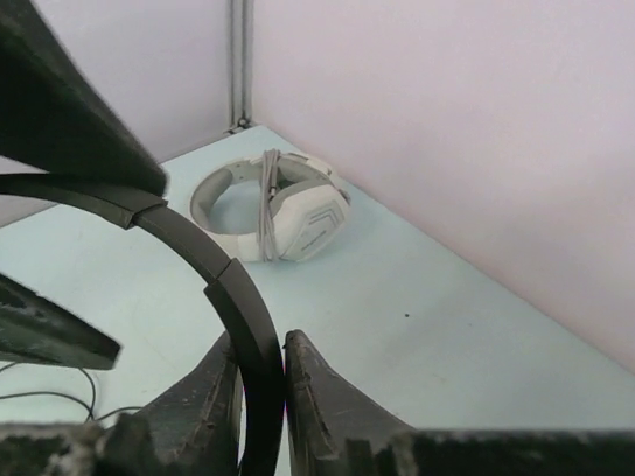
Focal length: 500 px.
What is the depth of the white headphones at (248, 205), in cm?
65.1
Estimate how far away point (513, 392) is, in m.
0.532
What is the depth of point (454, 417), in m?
0.510
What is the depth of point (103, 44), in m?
0.702
